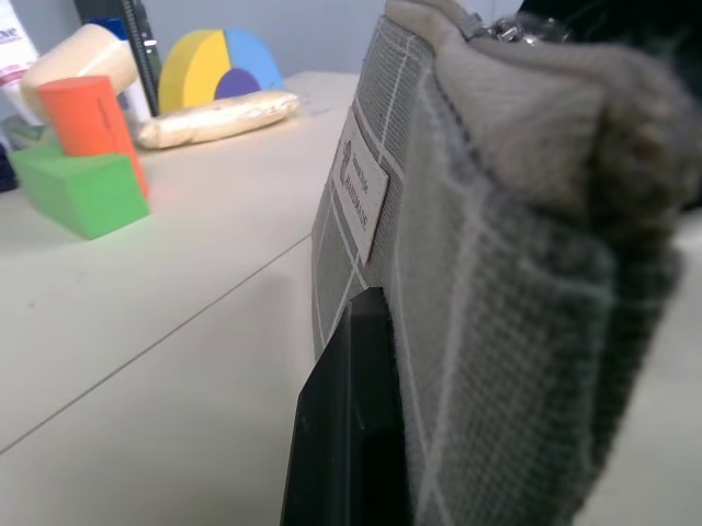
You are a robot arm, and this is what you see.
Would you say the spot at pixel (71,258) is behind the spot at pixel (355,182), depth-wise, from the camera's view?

yes

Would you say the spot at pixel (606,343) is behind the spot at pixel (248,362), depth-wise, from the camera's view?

no

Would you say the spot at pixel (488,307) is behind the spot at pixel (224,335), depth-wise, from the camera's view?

no

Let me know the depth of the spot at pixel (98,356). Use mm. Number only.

221

